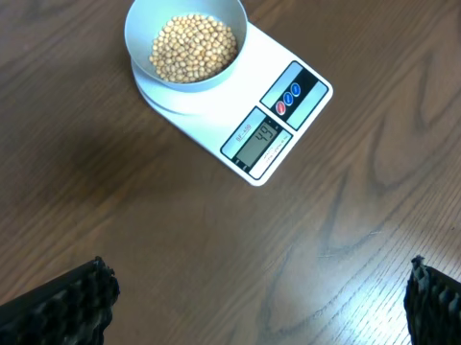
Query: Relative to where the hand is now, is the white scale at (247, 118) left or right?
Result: Left.
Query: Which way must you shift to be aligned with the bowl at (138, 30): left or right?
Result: Left.
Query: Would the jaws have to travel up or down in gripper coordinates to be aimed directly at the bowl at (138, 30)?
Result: Up.
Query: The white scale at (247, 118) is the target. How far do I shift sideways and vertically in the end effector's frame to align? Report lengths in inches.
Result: Left: 0.7 inches, down: 1.1 inches.
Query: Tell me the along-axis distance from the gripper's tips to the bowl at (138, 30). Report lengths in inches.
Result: 10.9 inches.
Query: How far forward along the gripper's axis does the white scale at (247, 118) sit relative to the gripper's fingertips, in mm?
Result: 274 millimeters.
